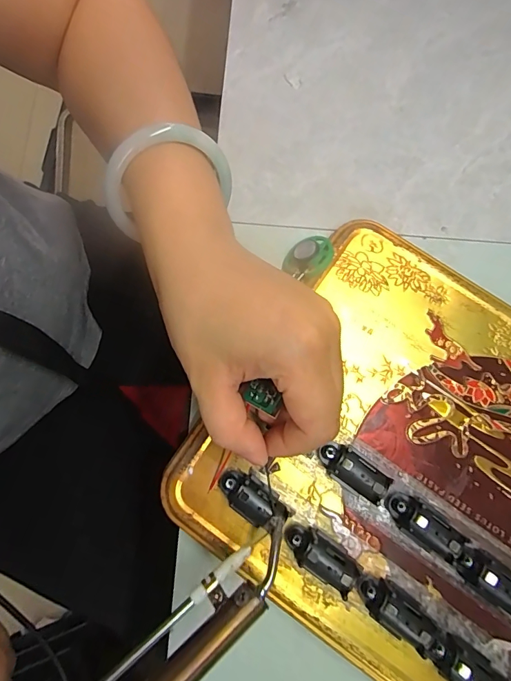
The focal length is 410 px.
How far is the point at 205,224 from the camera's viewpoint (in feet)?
0.62

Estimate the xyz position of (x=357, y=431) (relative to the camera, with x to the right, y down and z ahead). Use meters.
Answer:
(0.051, 0.046, 0.211)

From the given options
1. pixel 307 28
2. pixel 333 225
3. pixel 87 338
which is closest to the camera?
pixel 333 225

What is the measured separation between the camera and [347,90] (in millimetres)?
264

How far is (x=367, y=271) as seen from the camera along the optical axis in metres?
0.23

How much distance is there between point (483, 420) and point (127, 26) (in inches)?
11.49

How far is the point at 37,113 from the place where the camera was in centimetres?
76.9

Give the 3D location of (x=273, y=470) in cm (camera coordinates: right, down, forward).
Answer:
(0.8, 6.4, 20.6)

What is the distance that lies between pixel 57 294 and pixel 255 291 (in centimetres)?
24.3

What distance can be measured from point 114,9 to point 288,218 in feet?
0.51

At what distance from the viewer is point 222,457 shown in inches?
8.11

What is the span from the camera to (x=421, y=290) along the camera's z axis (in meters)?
0.23

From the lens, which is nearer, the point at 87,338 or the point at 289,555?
the point at 289,555

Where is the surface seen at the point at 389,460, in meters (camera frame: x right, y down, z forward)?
(0.067, 0.059, 0.209)

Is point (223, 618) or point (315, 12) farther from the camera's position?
point (315, 12)

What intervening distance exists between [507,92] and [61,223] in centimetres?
36.4

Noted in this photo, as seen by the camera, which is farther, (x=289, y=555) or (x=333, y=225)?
(x=333, y=225)

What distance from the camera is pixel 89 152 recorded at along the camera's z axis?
833 millimetres

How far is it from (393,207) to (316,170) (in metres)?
0.05

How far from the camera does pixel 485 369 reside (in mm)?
220

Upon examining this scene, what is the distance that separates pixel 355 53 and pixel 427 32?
0.05m

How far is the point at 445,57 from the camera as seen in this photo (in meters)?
0.27

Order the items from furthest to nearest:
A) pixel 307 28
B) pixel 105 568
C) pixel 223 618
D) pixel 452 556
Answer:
pixel 105 568, pixel 307 28, pixel 452 556, pixel 223 618
